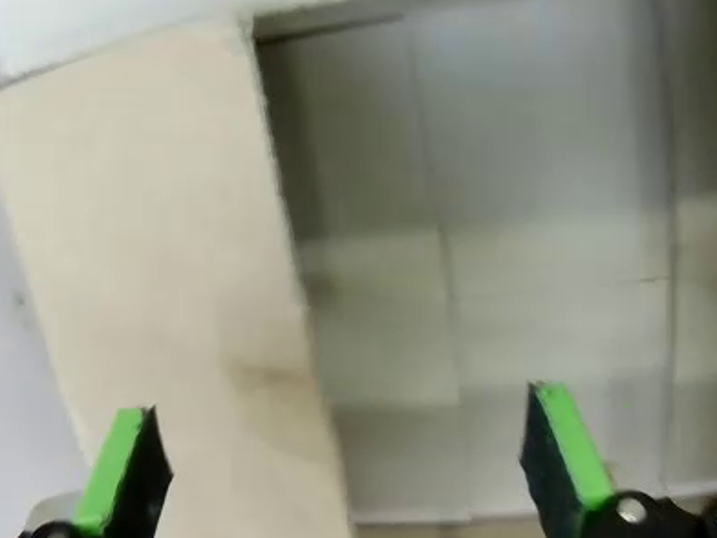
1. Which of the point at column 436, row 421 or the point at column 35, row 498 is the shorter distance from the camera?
the point at column 436, row 421
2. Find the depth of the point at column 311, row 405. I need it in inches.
roughly 5.8 inches
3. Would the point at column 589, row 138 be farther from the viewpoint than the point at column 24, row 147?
yes
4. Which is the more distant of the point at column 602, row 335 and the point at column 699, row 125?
the point at column 602, row 335
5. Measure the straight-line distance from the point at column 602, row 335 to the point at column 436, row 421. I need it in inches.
roughly 3.4 inches
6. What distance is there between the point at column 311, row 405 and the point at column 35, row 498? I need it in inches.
roughly 13.6 inches
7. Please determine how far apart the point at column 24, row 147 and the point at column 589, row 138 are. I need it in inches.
roughly 8.3 inches
